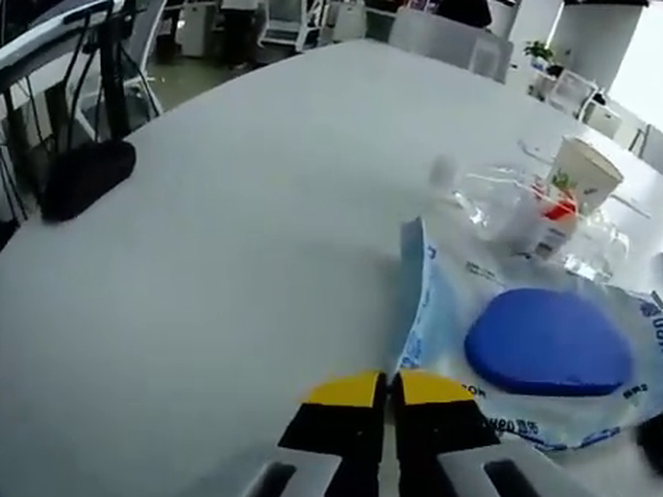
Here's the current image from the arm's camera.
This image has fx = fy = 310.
Operator: For this image, determine the depth of the spot at (599, 458).
Robot: 0.09 m
Operator: For this image, determine the depth of the spot at (598, 59).
Robot: 2.63 m
Operator: For this image, determine the depth of the spot at (474, 299).
Robot: 0.17 m
